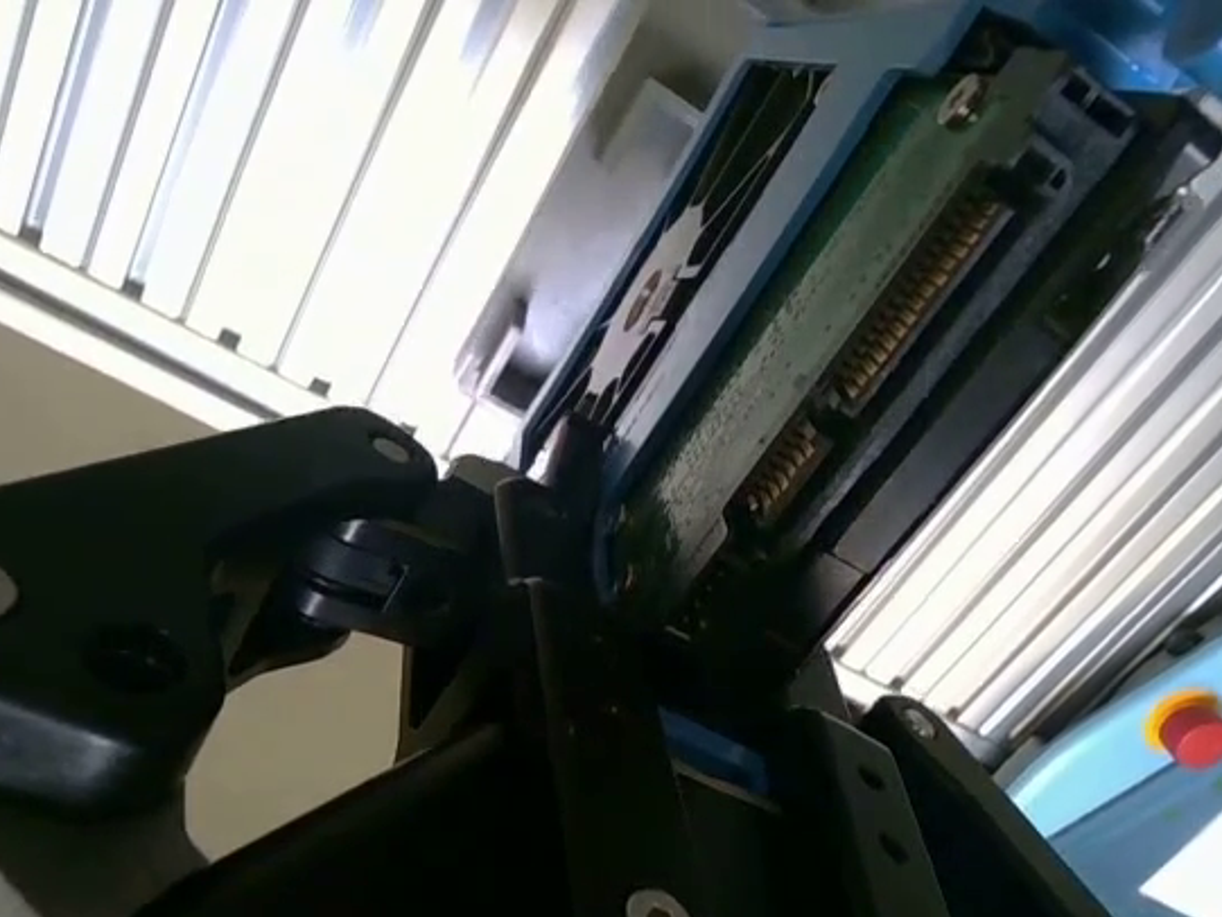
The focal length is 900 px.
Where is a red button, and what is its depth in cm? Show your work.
Position in the image: (1198, 735)
Edges: (1175, 759), (1218, 716)
Size in pixels = √((1218 - 1175)² + (759 - 716)²) = 61 px
Physical size ≈ 2.7 cm
Depth = focal length · physical size / size in pixels = 900 · 2.7 / 61 = 39.8 cm
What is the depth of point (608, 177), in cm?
32.9
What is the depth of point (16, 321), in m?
0.36
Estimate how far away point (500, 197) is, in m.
0.34
